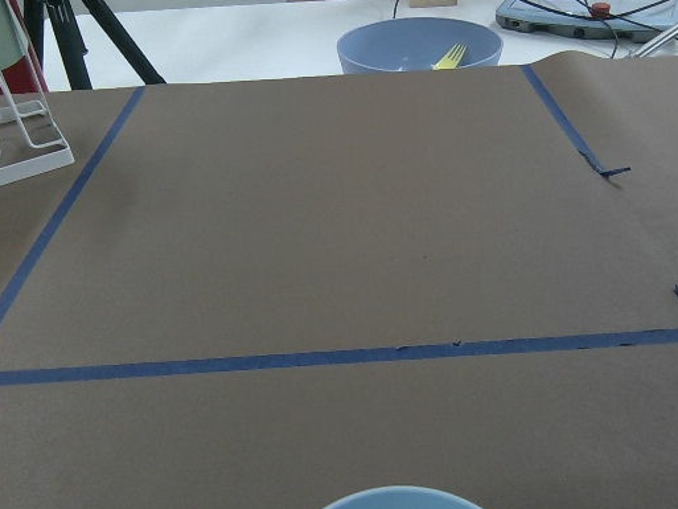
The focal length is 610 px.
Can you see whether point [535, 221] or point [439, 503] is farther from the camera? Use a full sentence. Between point [535, 221] and point [439, 503], the object deeper in the scene is point [535, 221].
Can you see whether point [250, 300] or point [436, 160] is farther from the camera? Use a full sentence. Between point [250, 300] and point [436, 160], the object deeper in the scene is point [436, 160].
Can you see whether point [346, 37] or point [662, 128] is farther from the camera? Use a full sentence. Between point [346, 37] and point [662, 128], the object deeper in the scene is point [346, 37].
